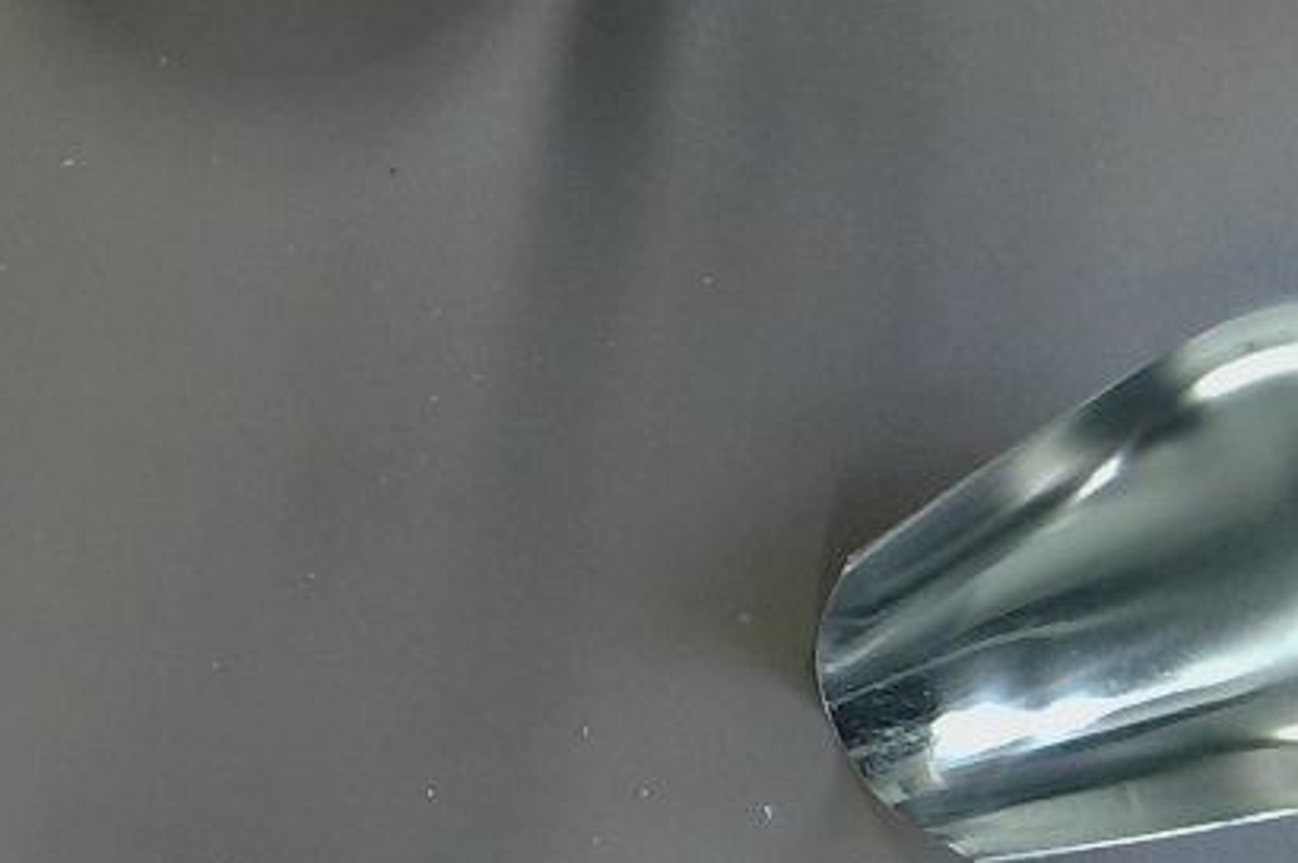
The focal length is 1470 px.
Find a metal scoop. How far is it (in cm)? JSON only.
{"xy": [1172, 620], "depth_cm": 28.6}
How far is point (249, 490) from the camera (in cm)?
34.0
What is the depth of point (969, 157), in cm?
33.1
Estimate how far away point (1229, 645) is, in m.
0.28
